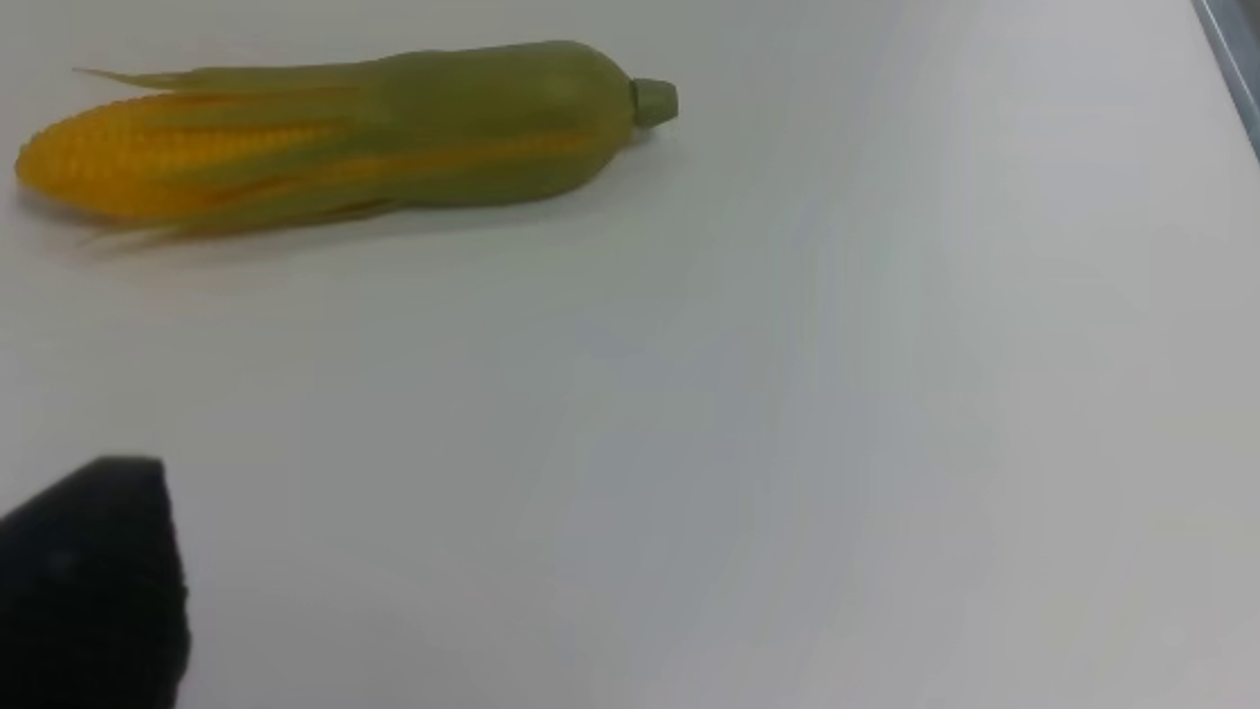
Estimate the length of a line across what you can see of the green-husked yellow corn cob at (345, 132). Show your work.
Physical size ~ 5.0 cm
Edge pixels: (341, 62), (352, 217)
Size in the image = sqrt((352 - 341)**2 + (217 - 62)**2) = 155 px
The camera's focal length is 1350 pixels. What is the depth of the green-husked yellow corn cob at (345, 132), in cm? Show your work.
Depth = focal length * physical size / size in the image = 1350 * 5.0 / 155 = 43.5 cm
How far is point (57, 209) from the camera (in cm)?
43.9
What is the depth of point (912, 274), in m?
0.435
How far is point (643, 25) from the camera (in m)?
0.498
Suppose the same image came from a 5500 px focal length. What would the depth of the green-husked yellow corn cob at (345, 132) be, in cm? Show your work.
Depth = focal length * physical size / size in the image = 5500 * 5.0 / 155 = 177.4 cm
